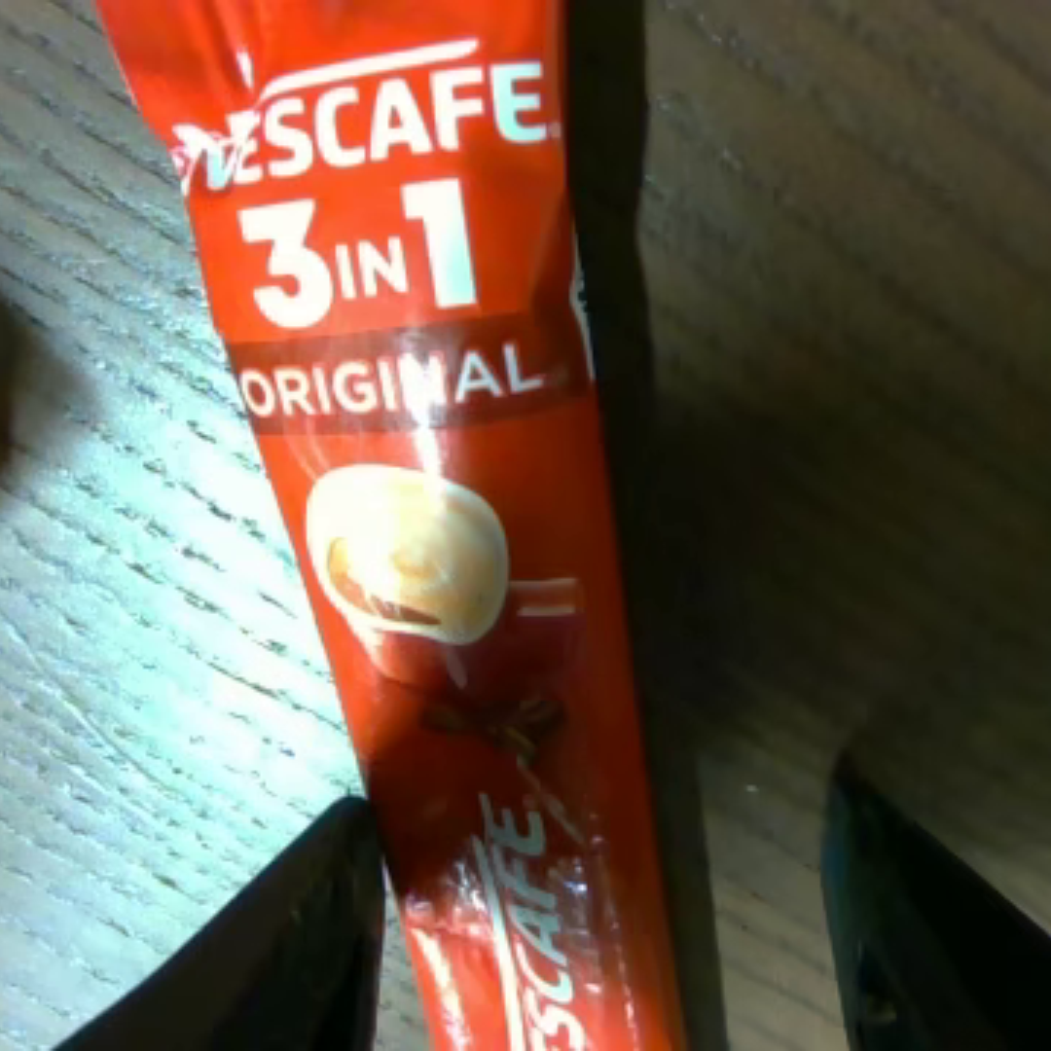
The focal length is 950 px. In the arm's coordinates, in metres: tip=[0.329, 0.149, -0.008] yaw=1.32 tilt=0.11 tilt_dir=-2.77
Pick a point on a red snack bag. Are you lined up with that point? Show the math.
Red snack bag: pixel (357, 118)
Spot straight below the gripper: (576, 868)
Error right in the picture: about -0.014 m
Error up in the picture: about 0.069 m
Picture right, in the arm's axes = (cos(yaw), sin(yaw)) = (cos(1.32), sin(1.32)) = (0.248, 0.969)
Picture up, in the arm's axes = (-sin(yaw), cos(yaw)) = (-0.969, 0.248)
Move = error right * picture right + error up * picture up = -0.014 * (0.248, 0.969) + 0.069 * (-0.969, 0.248) = (-0.070, 0.004) m
New position = tip + move = (0.329, 0.149) + (-0.070, 0.004) = (0.259, 0.153) m
Length of the move = sqrt((-0.070)^2 + 0.004^2) = 0.070 m
Lined up (within 0.02 m)? 0.070 >= 0.02, so no
